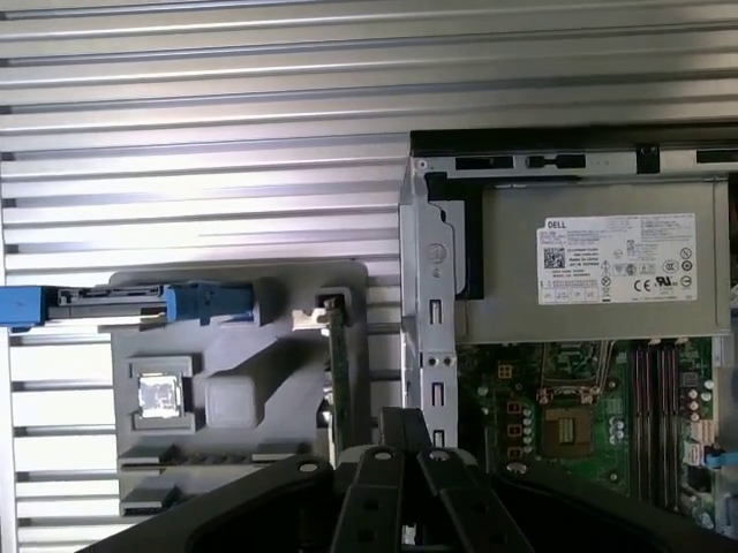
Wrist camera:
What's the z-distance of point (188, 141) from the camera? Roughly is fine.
38 centimeters

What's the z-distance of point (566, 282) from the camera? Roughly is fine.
22 centimeters

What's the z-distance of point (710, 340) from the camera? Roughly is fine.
36 centimeters

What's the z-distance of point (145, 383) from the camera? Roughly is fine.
37 centimeters

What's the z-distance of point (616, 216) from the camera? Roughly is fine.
22 centimeters

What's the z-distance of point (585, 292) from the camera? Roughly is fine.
22 centimeters

